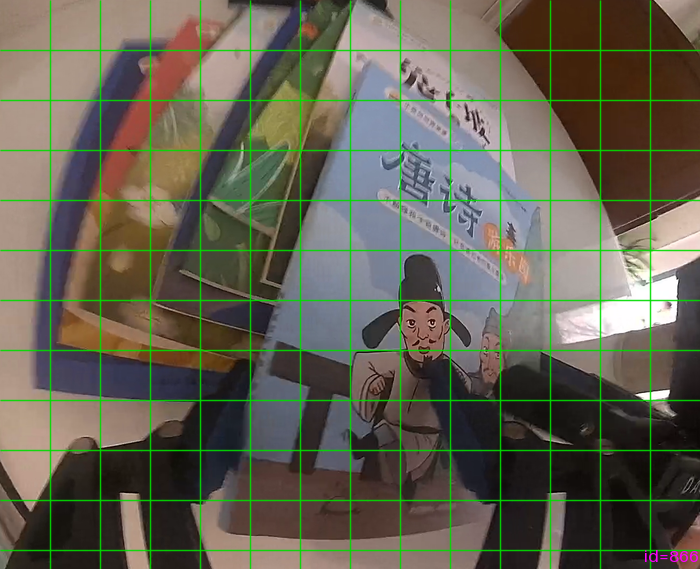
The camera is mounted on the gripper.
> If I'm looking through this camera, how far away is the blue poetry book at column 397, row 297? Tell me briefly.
12cm, roughly.
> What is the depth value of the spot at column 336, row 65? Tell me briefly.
It's 14cm away.
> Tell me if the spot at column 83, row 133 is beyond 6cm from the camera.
Yes
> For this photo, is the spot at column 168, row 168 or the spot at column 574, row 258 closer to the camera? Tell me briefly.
Going with the spot at column 168, row 168.
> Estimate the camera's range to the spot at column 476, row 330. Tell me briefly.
Roughly 14cm.
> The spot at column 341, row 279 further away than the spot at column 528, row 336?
No
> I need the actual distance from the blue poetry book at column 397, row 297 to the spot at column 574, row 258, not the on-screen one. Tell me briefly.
approx 23cm
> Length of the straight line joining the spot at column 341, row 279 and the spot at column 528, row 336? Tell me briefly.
Close to 12cm.
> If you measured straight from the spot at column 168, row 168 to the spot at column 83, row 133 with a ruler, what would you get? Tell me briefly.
They're about 8cm apart.
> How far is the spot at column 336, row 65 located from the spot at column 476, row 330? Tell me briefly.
I'd say 15cm.
